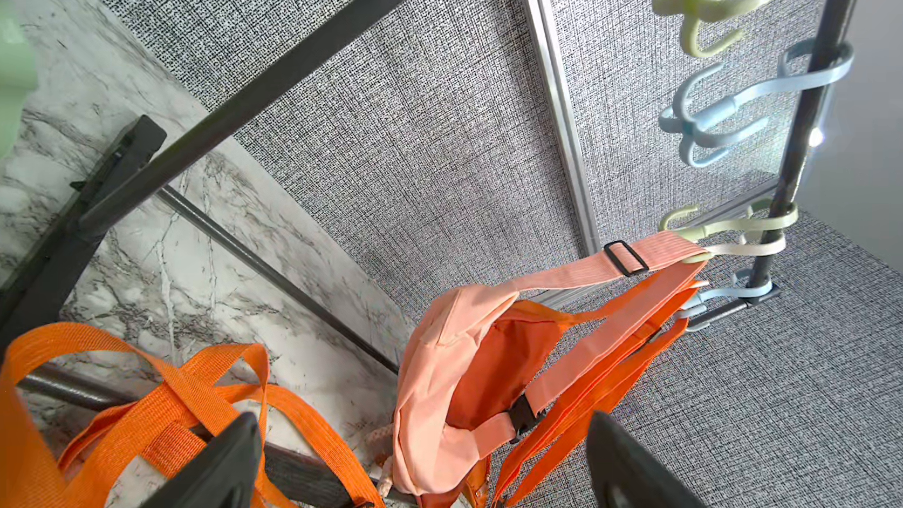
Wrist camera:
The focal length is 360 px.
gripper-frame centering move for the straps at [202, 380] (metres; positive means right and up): -0.152, -0.120
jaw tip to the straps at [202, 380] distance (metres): 0.227
